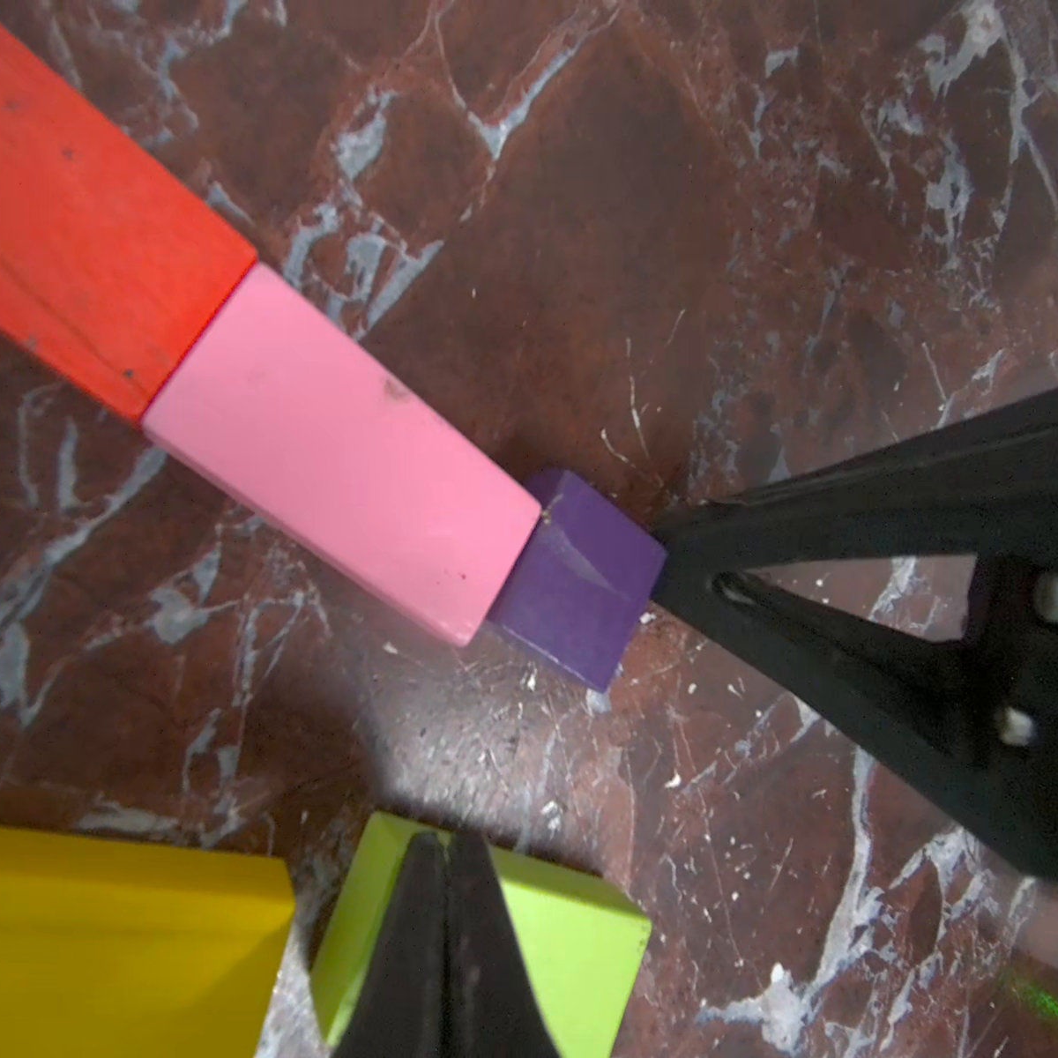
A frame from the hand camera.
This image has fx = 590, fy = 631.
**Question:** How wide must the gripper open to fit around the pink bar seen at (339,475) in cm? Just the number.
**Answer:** 2.9

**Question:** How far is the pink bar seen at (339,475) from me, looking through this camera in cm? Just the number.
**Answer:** 9.2

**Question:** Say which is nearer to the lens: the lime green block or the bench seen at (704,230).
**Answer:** lime green block

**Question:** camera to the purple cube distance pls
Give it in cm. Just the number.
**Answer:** 11.1

